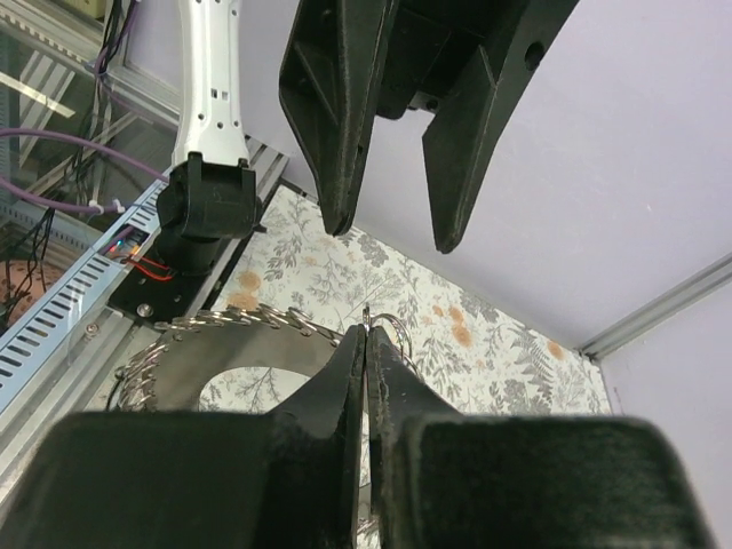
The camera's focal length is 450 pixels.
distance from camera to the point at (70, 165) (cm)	53.2
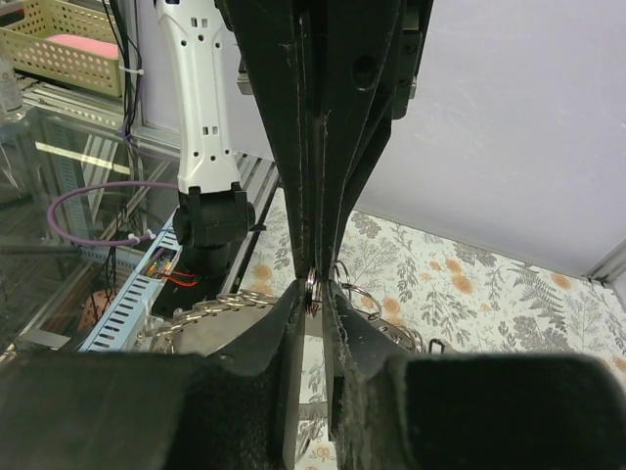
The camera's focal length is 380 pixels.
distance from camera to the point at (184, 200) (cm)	43.3
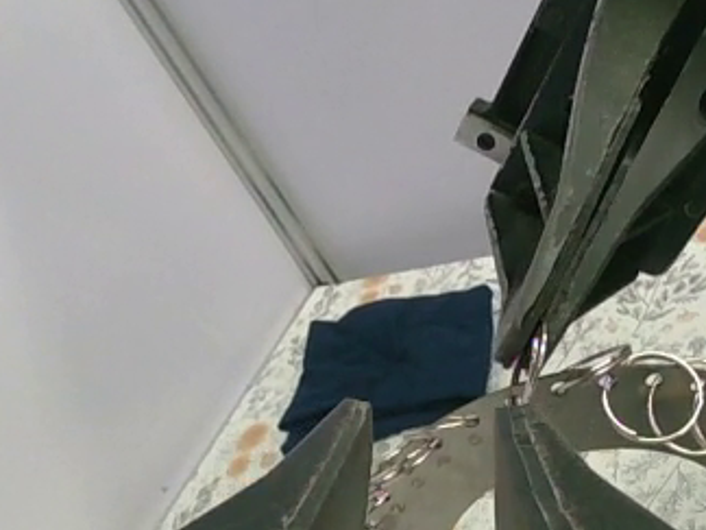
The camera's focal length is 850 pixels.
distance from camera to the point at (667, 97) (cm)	20.0
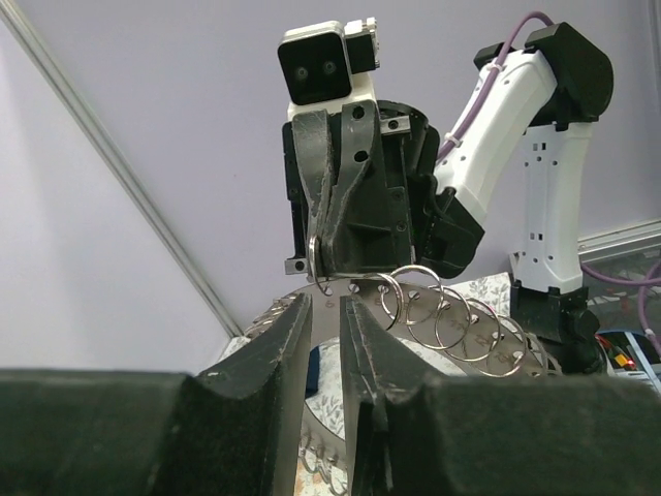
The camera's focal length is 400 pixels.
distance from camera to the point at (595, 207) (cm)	74.5
